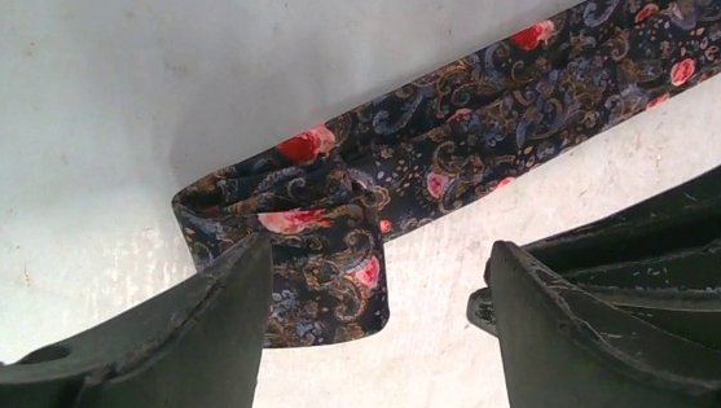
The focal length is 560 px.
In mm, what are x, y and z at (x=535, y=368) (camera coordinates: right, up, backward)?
(33, -31, -106)

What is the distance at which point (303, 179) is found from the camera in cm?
16.0

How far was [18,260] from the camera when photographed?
0.530ft

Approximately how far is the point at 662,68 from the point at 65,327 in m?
0.226

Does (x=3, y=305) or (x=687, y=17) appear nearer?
(x=3, y=305)

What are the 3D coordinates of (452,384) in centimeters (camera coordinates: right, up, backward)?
(4.0, -7.7, -23.9)

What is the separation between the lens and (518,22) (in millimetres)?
193

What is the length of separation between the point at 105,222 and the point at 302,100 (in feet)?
0.225

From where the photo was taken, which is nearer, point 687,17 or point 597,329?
point 597,329

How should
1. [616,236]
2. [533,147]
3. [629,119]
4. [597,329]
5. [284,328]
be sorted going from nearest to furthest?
[597,329]
[616,236]
[284,328]
[533,147]
[629,119]

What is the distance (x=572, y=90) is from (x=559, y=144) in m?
0.020

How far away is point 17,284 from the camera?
164mm

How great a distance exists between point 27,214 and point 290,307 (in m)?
0.078

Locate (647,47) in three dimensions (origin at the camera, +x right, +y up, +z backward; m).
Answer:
(0.109, 0.059, -0.203)

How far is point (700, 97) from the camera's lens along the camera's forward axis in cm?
23.8

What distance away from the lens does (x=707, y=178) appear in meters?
0.130

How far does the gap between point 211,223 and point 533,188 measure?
130 mm

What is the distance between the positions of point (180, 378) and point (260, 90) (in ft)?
0.335

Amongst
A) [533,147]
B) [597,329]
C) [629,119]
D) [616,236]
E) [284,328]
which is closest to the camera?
[597,329]

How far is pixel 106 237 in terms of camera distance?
168 mm

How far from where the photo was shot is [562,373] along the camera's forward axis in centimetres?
8.9

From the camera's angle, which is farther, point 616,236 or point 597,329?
point 616,236

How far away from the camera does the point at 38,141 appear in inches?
6.03
